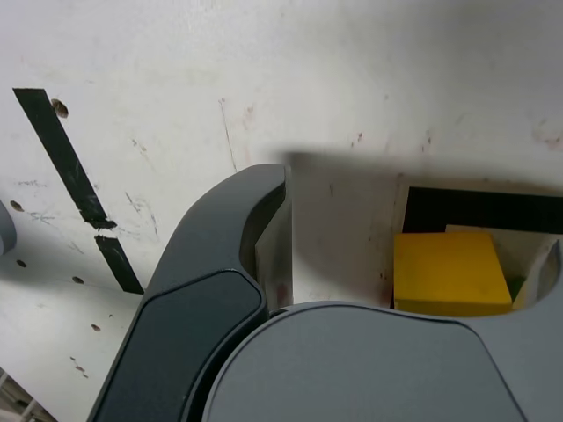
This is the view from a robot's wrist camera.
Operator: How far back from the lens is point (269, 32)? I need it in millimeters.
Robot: 121 mm
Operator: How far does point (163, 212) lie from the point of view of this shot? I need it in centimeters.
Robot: 19.6 cm
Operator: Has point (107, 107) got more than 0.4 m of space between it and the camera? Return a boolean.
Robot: false
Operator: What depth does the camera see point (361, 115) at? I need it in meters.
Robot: 0.131 m
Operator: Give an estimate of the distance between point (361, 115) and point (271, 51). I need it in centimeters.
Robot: 4.1 cm
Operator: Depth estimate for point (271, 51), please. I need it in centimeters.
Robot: 12.5 cm
